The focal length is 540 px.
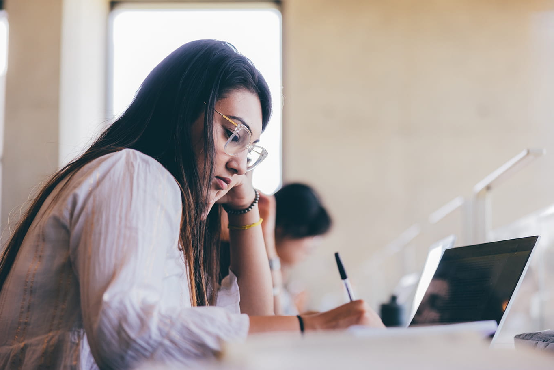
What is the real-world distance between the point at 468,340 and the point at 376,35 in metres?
4.65

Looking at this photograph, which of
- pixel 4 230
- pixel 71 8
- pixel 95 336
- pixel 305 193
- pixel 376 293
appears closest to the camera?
pixel 95 336

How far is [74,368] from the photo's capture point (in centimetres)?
63

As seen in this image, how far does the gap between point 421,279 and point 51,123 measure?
12.7 feet

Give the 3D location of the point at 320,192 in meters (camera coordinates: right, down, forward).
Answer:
(0.36, 0.06, 4.57)

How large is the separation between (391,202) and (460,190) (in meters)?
0.59

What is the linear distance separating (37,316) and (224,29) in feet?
15.2

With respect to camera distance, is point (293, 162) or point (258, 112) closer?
point (258, 112)

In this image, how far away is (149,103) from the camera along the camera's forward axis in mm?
871

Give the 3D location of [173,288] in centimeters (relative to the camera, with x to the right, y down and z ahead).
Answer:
(-13, 13, 70)

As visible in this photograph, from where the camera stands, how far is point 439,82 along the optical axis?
184 inches

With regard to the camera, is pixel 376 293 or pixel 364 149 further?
pixel 364 149

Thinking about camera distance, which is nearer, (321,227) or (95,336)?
(95,336)

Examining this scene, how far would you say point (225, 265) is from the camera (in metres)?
1.20

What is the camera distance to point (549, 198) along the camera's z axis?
3851 mm

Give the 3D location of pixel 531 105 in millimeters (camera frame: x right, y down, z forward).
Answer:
(2146, -666, 4549)

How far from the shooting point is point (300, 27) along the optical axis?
477cm

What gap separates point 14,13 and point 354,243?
11.1 ft

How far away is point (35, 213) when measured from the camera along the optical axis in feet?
2.51

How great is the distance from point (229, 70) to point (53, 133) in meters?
3.90

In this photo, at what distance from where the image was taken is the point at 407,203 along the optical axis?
15.1ft

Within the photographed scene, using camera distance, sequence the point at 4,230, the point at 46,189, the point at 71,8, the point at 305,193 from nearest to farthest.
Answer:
the point at 46,189, the point at 4,230, the point at 305,193, the point at 71,8

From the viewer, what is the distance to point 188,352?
507 mm
